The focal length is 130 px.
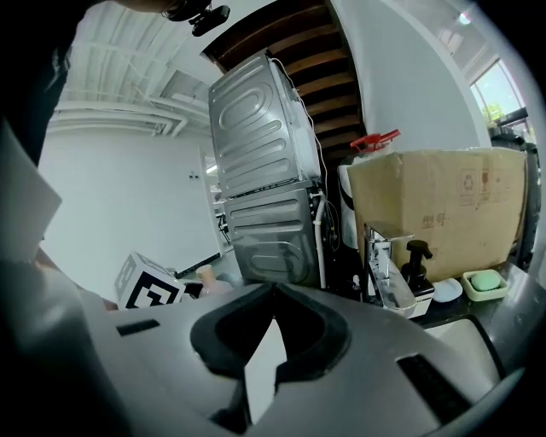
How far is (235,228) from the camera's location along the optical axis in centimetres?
73.2

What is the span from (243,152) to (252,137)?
0.086 meters

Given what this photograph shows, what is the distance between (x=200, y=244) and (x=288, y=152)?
2046 mm

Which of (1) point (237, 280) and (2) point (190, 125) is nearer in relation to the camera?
(1) point (237, 280)

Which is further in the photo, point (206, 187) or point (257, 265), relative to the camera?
point (206, 187)

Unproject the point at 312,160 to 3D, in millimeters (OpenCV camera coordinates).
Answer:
(167, -256, 528)

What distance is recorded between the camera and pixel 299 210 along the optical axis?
54.3cm

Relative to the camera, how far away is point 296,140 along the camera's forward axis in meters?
0.506

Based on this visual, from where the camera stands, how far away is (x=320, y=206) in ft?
1.836

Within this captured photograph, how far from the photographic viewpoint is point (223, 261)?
202.2 cm

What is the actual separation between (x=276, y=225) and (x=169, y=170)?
6.627ft

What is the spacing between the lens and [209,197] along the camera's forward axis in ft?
7.143

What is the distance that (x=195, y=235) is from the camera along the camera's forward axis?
1886 millimetres

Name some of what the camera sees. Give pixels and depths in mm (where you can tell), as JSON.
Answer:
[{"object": "cardboard box", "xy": [435, 205]}, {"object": "green soap dish", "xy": [485, 281]}, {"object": "black pump dispenser", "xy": [417, 271]}, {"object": "chrome faucet", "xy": [380, 274], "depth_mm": 150}]

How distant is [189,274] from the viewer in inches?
65.19

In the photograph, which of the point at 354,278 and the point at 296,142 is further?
the point at 354,278

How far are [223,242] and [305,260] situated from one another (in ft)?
8.536

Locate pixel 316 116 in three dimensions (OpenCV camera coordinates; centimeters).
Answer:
(54.2, -131.5, 135.6)
